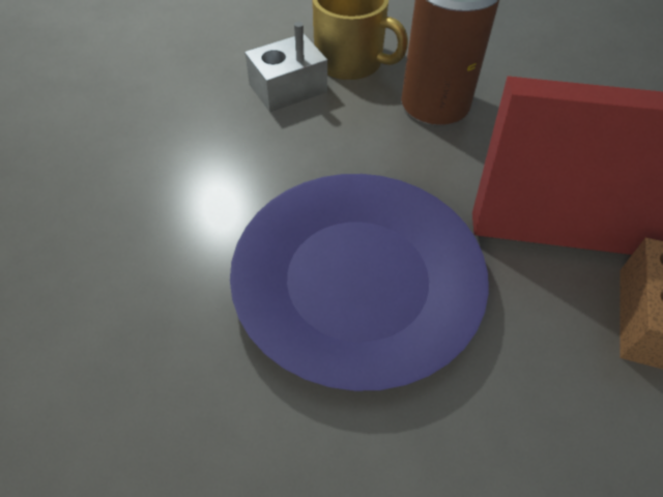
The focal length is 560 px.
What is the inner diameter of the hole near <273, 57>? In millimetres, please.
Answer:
24
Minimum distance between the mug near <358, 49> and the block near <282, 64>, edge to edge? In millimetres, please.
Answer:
9
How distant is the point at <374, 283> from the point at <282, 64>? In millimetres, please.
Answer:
231
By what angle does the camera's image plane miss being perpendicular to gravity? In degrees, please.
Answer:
36
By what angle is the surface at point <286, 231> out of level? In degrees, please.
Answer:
20
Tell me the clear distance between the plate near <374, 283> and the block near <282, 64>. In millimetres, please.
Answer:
111
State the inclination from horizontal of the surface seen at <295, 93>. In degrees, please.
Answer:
90
